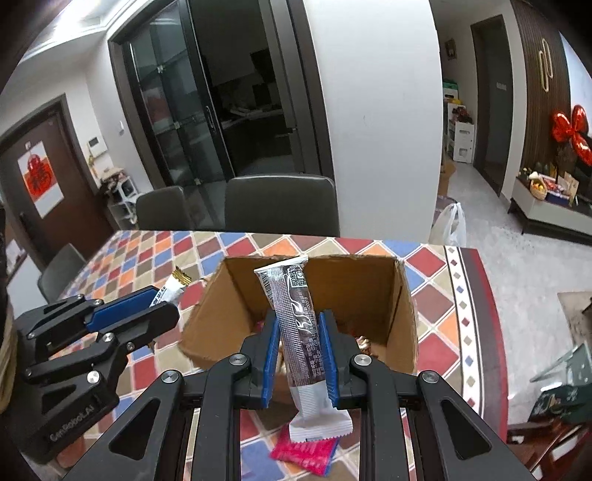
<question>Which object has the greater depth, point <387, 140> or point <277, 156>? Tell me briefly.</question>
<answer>Point <277, 156> is further away.</answer>
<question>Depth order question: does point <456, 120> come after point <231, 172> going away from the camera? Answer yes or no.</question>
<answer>Yes.</answer>
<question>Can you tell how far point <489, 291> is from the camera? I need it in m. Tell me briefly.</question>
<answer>It's 0.32 metres away.</answer>
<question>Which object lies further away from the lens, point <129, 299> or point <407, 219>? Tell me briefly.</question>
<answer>Point <407, 219>.</answer>
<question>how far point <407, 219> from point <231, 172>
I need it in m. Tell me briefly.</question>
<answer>They're about 1.20 metres apart.</answer>
